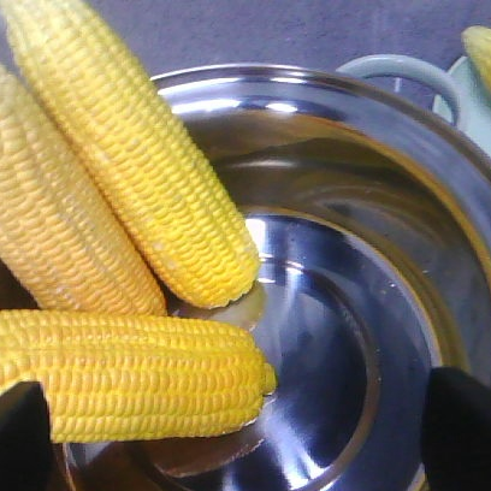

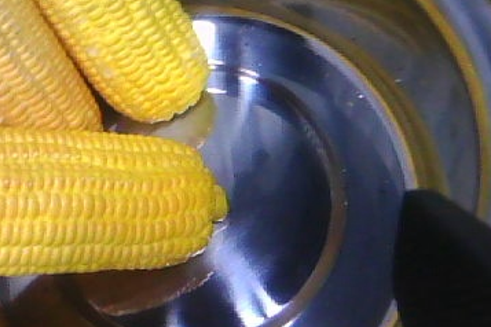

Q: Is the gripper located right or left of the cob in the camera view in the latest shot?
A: Right.
